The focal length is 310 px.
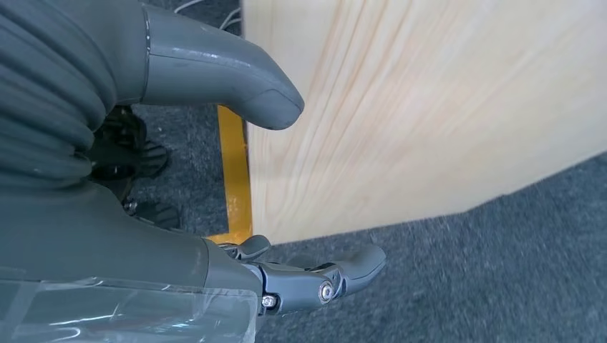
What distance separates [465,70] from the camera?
0.590 feet

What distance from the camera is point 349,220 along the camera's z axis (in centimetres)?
47.6

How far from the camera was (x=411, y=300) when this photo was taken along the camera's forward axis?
21.16 inches

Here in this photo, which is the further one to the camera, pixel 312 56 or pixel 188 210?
pixel 188 210

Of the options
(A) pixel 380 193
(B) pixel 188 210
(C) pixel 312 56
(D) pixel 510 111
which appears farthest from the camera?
(B) pixel 188 210

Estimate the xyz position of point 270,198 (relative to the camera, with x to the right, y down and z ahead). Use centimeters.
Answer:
(-3.3, 2.3, 31.1)

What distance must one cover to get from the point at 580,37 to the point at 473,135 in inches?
4.03

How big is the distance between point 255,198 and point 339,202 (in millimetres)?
119

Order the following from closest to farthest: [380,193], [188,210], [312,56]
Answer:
[312,56]
[380,193]
[188,210]

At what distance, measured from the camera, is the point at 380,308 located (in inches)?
20.72

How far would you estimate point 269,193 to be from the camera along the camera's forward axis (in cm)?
29.6

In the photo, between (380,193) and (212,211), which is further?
(212,211)

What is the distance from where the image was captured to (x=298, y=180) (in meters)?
0.28

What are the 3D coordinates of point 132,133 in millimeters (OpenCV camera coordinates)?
(-158, -39, 283)

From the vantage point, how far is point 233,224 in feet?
1.77

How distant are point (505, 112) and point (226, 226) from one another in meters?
0.44

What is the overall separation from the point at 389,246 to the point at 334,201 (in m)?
0.25

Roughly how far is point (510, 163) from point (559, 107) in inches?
5.20

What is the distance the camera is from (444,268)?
0.57 m

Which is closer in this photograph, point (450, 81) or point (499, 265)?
point (450, 81)

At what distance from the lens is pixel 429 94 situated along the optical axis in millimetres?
196

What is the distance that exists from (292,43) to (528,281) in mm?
668

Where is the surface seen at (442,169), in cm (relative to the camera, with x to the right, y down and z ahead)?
(15.4, -0.7, 33.8)
